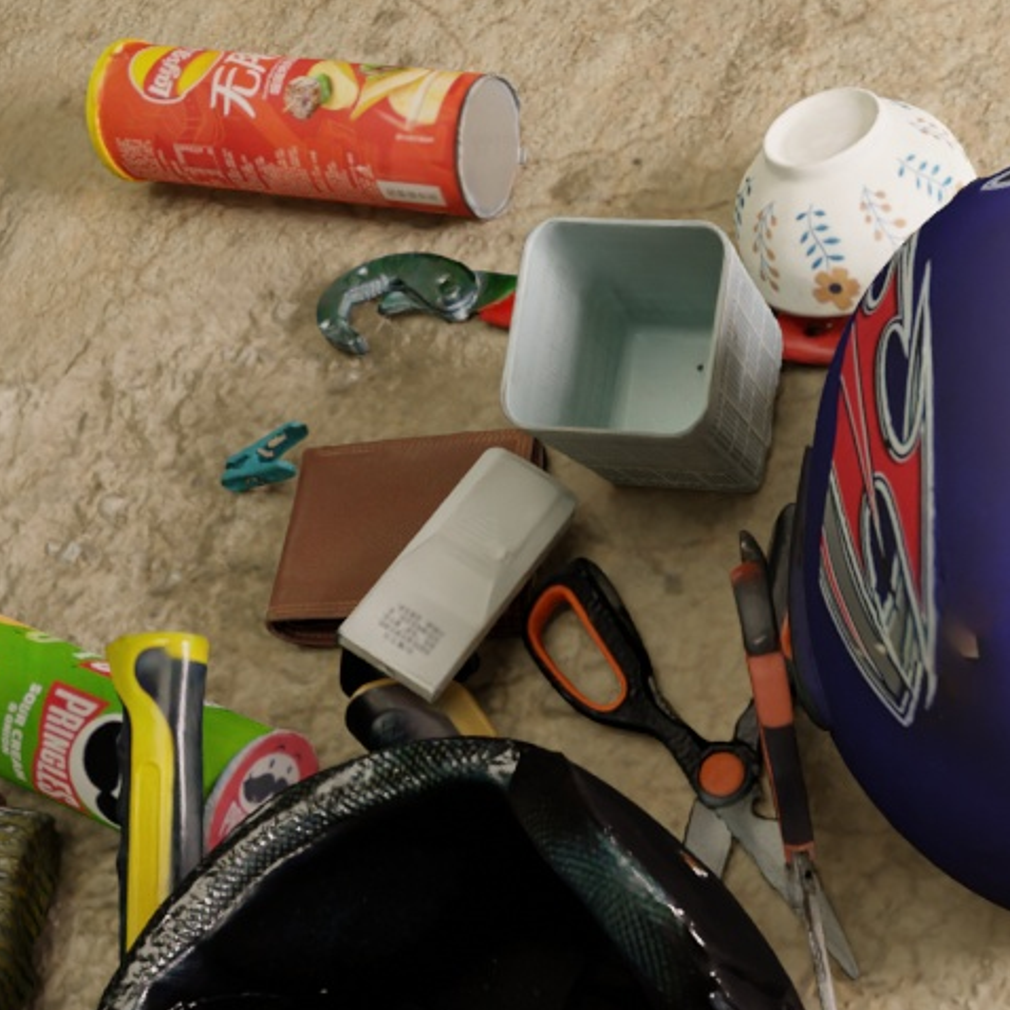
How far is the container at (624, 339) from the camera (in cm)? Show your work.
Opposite edges: (505, 352), (783, 352)
Real span across the line of sight ≈ 11.8 cm
Apparent span = 783 − 505 = 278 px
Focal length ≈ 1940 px
Depth = focal length × real span / apparent span = 1940 × 11.8 / 278 = 82.3 cm
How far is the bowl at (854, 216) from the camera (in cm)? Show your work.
Opposite edges: (937, 118), (767, 302)
Real span across the line of sight ≈ 11.2 cm
Apparent span = √((937 − 767)² + (302 − 118)²) = 251 px
Depth = focal length × real span / apparent span = 1940 × 11.2 / 251 = 86.6 cm
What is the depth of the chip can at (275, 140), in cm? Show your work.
Opposite edges: (83, 107), (520, 152)
Real span across the line of sight ≈ 21.9 cm
Apparent span = √((520 − 83)² + (152 − 107)²) = 439 px
Depth = focal length × real span / apparent span = 1940 × 21.9 / 439 = 96.8 cm
